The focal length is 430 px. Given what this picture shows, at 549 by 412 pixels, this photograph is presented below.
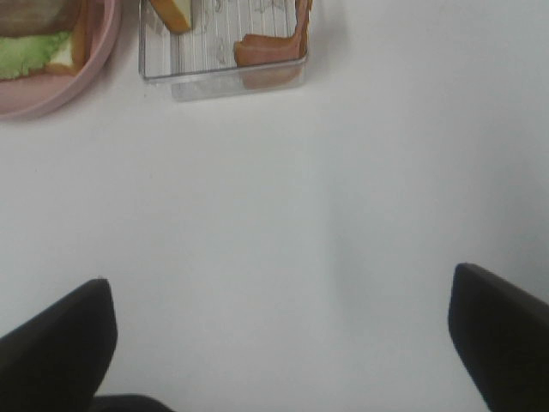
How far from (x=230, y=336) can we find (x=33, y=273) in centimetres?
17.4

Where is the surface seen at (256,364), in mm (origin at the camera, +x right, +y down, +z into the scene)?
(-14, 129, 319)

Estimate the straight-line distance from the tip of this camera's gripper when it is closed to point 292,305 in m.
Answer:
0.213

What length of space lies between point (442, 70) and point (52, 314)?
0.340 metres

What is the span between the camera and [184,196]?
0.356m

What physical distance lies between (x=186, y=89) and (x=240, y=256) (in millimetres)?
144

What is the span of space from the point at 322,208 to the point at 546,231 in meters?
0.161

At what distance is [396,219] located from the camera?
32.9cm

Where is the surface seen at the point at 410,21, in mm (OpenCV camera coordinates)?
(115, -143, 365)

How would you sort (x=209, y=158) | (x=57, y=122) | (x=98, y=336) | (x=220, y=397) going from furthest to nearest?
(x=57, y=122) → (x=209, y=158) → (x=220, y=397) → (x=98, y=336)

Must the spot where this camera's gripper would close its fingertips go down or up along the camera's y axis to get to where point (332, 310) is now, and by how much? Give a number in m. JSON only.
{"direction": "down", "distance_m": 0.058}

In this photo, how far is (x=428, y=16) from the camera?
1.194 ft

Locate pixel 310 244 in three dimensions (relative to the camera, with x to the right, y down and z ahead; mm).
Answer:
(29, 42, 334)

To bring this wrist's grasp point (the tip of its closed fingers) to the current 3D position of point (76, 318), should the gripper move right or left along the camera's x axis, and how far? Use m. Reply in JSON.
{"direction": "left", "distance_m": 0.046}

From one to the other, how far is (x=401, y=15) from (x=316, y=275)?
229 mm

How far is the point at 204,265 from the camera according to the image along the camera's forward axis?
13.42 inches

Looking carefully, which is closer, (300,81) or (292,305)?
(292,305)

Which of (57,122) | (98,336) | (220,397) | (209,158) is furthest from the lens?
(57,122)

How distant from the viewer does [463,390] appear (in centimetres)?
29.7

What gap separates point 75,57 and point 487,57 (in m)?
0.347

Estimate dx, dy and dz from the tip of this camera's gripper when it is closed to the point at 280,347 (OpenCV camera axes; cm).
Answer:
(0.5, 8.5, 19.9)

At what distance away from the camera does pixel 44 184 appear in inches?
14.78

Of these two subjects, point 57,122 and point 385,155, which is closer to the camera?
point 385,155

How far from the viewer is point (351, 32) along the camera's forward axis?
370 mm

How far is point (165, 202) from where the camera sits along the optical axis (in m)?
0.357

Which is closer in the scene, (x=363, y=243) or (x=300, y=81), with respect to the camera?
(x=363, y=243)

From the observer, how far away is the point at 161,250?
0.348 meters
